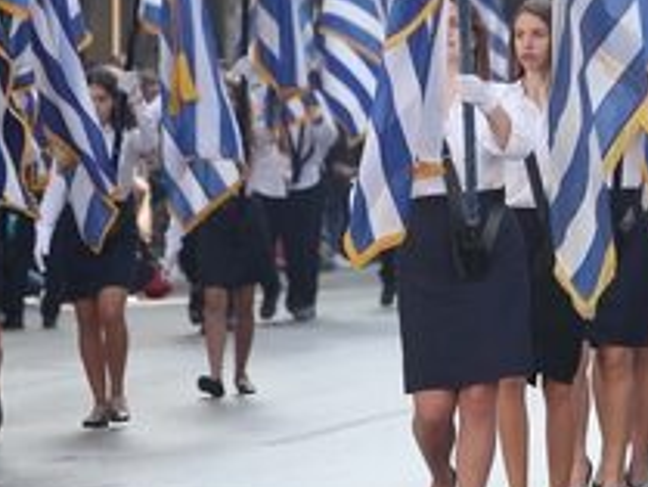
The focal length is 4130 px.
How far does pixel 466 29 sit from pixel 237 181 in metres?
8.79

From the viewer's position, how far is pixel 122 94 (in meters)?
22.1

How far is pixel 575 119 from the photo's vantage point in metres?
14.9

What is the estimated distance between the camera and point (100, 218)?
20.7 metres

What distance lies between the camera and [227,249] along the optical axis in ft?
76.2

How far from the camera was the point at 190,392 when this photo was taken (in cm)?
2311

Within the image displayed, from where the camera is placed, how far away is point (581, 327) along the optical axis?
1490 centimetres

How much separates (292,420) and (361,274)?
18.9 meters

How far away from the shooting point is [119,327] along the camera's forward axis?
20.7 m

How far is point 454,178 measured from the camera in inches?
551

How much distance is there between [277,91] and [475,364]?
41.7ft

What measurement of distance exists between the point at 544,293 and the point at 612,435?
0.86 meters

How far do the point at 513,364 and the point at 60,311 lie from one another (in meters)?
18.2

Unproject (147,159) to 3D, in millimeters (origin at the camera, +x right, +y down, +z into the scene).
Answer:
(-981, -465, 22958)

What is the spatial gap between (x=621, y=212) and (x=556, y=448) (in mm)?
1459

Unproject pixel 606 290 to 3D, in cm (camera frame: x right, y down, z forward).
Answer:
(102, 17, 1486)

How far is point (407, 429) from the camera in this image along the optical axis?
19858 mm

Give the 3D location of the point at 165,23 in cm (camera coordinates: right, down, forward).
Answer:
(-92, -128, 2397)
